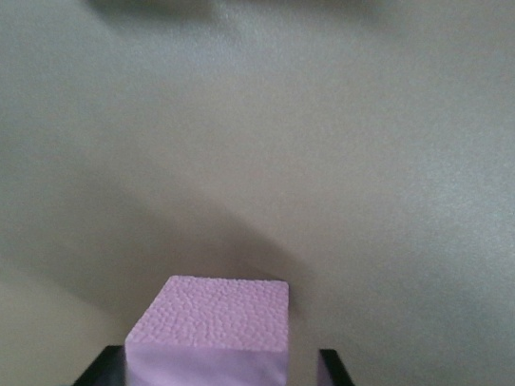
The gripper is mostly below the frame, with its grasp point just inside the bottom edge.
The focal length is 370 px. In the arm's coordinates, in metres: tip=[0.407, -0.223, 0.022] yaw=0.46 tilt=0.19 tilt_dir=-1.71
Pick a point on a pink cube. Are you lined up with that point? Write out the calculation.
Pink cube: at (209, 376)
Going straight down, the gripper lands at: (221, 371)
Gap right in the image ~ 0.000 m
Gap up in the image ~ 0.017 m
Image right, in the arm's axes = (cos(yaw), sin(yaw)) = (cos(0.46), sin(0.46)) = (0.896, 0.444)
Image up, in the arm's axes = (-sin(yaw), cos(yaw)) = (-0.444, 0.896)
Move = gap right * image right + gap up * image up = 0.000 * (0.896, 0.444) + 0.017 * (-0.444, 0.896) = (-0.008, 0.015) m
New position = tip + move = (0.407, -0.223) + (-0.008, 0.015) = (0.399, -0.208) m
Distance to move = sqrt((-0.008)**2 + 0.015**2) = 0.017 m
Lined up (within 0.02 m)? 0.017 < 0.02, so yes
